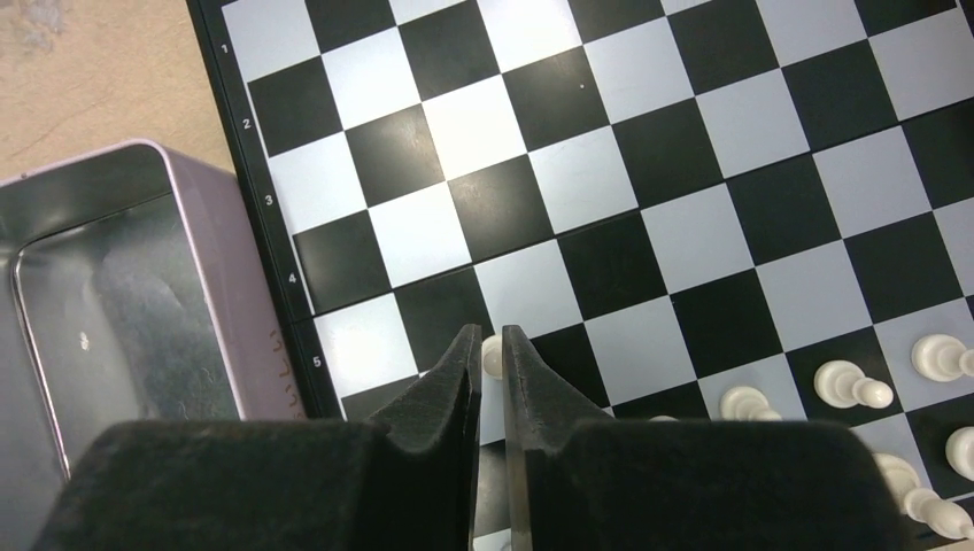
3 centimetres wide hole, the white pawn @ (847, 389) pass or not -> yep
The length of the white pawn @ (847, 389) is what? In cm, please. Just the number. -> 2.2
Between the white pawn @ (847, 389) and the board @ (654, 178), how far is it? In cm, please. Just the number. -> 9.5
